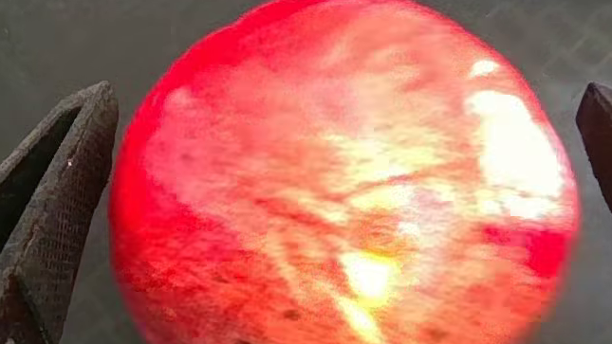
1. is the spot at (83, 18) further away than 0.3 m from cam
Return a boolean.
False
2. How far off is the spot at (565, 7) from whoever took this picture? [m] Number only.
0.174
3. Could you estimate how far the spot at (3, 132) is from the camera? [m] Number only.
0.172
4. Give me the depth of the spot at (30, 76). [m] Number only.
0.177
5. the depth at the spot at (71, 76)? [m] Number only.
0.176
